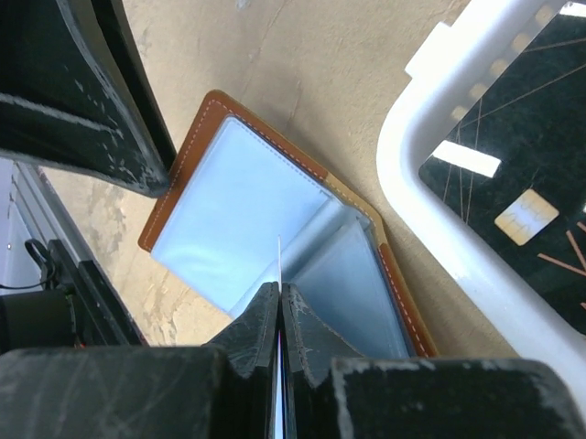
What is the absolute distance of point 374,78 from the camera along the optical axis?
0.16 meters

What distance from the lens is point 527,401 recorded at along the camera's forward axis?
31mm

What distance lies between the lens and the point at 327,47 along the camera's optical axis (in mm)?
177

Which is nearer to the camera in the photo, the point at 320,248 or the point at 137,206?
the point at 320,248

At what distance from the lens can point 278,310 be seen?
0.366 feet

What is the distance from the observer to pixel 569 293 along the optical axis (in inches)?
3.40

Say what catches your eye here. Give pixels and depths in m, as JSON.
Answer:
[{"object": "black card", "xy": [569, 145], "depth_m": 0.086}]

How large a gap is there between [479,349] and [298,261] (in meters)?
0.07

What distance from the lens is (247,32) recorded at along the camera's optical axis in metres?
0.21

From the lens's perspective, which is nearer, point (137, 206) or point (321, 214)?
point (321, 214)

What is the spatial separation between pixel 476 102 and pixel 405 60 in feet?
0.20

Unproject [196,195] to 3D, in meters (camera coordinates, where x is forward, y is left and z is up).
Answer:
(0.173, 0.042, 0.011)

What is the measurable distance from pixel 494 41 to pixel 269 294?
91 mm

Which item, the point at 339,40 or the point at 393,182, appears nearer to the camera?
the point at 393,182

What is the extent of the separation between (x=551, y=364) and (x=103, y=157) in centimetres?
16.1

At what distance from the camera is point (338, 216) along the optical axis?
0.15 m

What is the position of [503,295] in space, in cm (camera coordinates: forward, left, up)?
(9.1, -4.8, -1.8)

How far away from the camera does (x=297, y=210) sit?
157 millimetres
